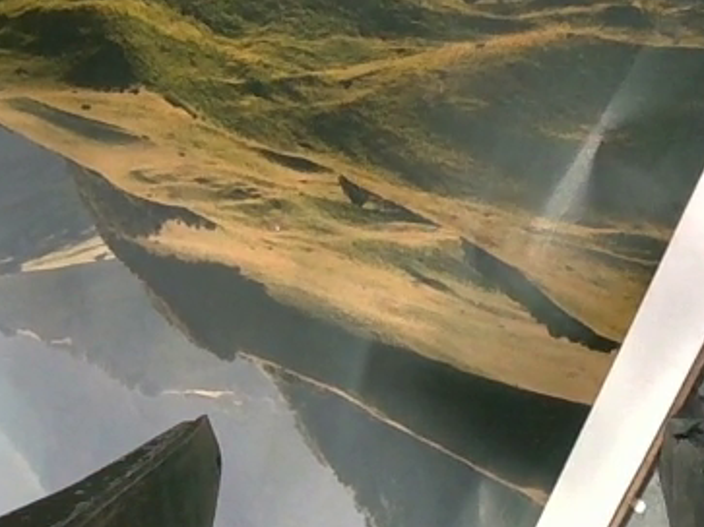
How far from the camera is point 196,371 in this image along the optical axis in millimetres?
212

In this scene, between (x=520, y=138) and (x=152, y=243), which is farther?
(x=152, y=243)

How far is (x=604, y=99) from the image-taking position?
5.91 inches

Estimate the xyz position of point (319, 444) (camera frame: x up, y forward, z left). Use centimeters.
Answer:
(-4.2, 19.3, 0.7)

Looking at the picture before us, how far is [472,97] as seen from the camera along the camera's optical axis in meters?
0.165

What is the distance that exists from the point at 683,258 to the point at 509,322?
3.6cm

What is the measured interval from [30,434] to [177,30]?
0.126 meters

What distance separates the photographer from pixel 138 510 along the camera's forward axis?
0.365 ft

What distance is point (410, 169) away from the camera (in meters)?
0.174

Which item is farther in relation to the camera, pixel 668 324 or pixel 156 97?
pixel 156 97

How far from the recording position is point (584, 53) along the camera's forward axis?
5.97 inches

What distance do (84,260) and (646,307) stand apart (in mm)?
150

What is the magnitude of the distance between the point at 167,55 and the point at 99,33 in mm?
24

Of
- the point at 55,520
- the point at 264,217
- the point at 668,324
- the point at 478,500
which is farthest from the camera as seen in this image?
the point at 264,217

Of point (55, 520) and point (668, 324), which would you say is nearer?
point (55, 520)

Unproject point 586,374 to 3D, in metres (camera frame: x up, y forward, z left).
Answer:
(-0.021, 0.154, -0.045)

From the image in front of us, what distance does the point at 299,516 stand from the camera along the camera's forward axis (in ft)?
0.649

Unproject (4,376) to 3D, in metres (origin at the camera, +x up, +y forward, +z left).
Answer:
(-0.034, 0.256, 0.101)

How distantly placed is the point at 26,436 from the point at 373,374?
0.409ft

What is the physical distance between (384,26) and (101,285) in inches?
4.14

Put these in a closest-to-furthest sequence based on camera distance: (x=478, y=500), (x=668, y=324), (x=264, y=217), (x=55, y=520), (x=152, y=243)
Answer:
(x=55, y=520)
(x=668, y=324)
(x=478, y=500)
(x=264, y=217)
(x=152, y=243)

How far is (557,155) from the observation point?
0.156 metres

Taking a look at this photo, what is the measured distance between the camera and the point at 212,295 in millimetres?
208
